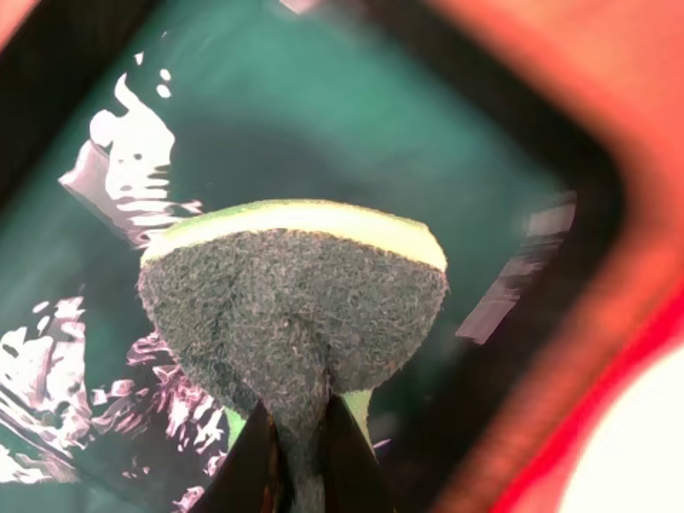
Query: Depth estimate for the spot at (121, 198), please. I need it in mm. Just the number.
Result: 170
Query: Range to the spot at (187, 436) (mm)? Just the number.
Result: 175
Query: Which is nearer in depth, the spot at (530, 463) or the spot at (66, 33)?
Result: spot at (66, 33)
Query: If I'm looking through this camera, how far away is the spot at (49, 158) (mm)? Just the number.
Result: 165
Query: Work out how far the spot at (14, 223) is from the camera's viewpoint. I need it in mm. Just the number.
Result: 164
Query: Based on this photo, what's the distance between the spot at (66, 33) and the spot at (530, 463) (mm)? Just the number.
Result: 245
